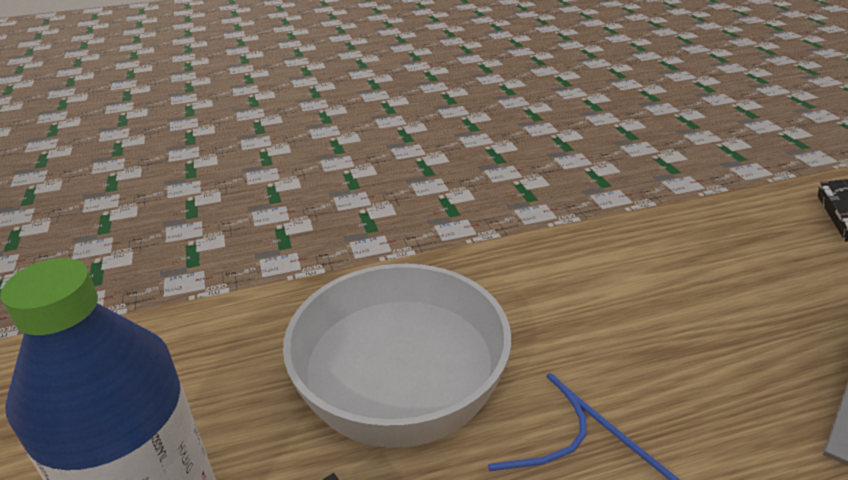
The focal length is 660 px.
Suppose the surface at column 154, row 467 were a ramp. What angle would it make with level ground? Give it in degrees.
90 degrees
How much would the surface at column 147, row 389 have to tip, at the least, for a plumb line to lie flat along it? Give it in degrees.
29 degrees
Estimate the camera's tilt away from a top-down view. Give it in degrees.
54 degrees
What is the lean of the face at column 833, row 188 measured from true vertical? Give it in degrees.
78 degrees
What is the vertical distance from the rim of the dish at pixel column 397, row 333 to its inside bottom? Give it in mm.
26 mm
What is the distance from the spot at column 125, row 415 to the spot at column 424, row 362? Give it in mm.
212 mm
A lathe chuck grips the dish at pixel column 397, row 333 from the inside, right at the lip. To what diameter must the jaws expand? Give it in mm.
136 mm
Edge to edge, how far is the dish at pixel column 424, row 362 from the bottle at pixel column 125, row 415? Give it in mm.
62 mm
